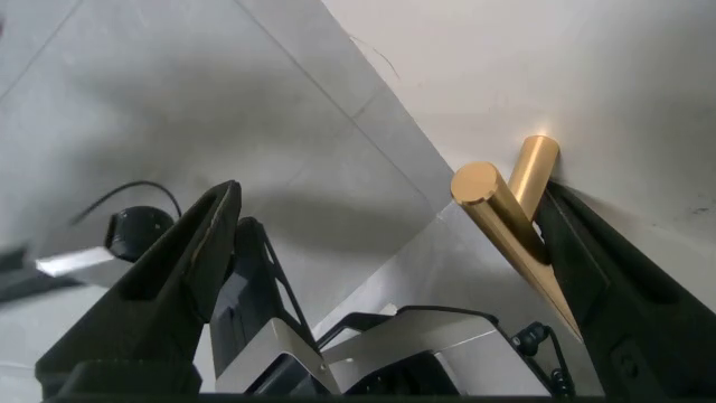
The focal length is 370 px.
Q1. depth from camera for the surface at (553, 336)
A rough figure will do. Answer in a sentence.
A1. Judging by eye, the surface at (553, 336) is 68 centimeters from the camera.

Q2. I'd like the distance from the camera to the surface at (575, 376). A rough figure will do. Answer in a sentence.
A2. Relative to the camera, the surface at (575, 376) sits at a depth of 64 centimeters.

Q3. how far away is the surface at (413, 324) from the camera in this shot
A rough figure will do. Answer in a sentence.
A3. The photo places the surface at (413, 324) at a depth of 71 centimeters.

Q4. Is the gap between the camera and the surface at (490, 336) smaller than 140 centimeters?
A4. yes

Q5. Report the depth value at the surface at (502, 344). A rough figure will do. Answer in a sentence.
A5. From where the picture was taken, the surface at (502, 344) is about 66 centimeters away.

Q6. How far apart, point to point, are the surface at (483, 353) and the surface at (575, 376)? A rough figure will do. Answer in a sentence.
A6. The 3D distance between the surface at (483, 353) and the surface at (575, 376) comes to 16 centimeters.

Q7. Is the surface at (562, 353) out past 100 centimeters from the camera?
A7. no

